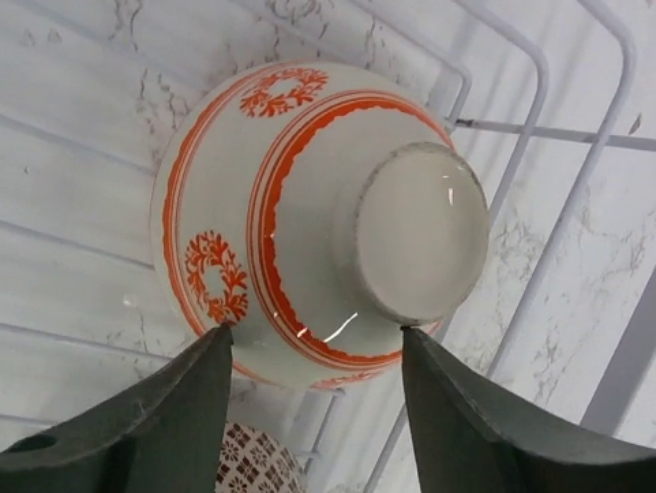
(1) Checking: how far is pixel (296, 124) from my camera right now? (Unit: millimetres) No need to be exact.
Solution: 135 mm.
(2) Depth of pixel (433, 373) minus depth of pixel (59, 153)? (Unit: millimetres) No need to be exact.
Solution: -65 mm.
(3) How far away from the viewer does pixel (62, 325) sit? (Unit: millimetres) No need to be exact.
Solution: 188 mm.
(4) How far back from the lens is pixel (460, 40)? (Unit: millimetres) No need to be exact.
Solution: 229 mm.
